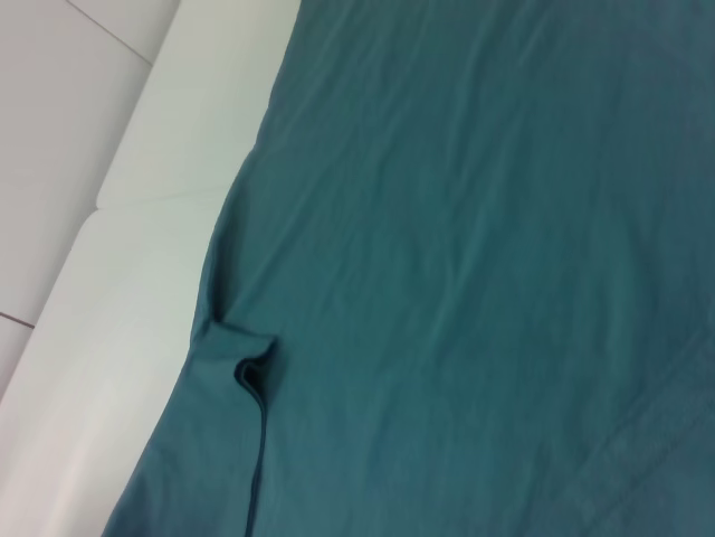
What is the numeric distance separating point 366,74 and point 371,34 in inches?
1.83

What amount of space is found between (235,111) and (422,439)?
1.477ft

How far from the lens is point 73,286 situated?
0.785m

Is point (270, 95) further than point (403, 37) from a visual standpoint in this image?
Yes

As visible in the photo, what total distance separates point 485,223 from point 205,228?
31.9cm

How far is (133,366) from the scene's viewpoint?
0.621 metres

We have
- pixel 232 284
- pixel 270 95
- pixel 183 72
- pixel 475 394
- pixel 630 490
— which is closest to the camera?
pixel 630 490

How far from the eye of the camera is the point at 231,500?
458mm

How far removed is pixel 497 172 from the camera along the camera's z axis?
43.2 centimetres

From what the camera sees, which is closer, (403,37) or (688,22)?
(688,22)

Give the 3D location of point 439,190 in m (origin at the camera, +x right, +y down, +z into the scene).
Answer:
(0.051, -0.055, 0.460)

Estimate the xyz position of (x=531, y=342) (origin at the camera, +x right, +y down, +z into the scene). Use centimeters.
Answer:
(8.9, 3.8, 36.3)

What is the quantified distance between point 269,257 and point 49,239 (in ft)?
1.384

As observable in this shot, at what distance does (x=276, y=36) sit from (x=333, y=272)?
0.343m

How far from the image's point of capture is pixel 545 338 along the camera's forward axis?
359 millimetres

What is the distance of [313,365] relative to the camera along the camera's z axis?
0.465 metres

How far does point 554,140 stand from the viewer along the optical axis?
1.359 ft

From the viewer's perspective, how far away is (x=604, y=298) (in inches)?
13.66

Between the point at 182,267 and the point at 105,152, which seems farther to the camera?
the point at 105,152

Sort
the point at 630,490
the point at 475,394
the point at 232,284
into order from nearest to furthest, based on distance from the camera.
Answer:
the point at 630,490 < the point at 475,394 < the point at 232,284

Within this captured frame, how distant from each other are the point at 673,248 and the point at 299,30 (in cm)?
47.7

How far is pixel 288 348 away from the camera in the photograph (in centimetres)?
48.9

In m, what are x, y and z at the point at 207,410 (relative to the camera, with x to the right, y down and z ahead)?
(-0.118, 0.104, 0.511)
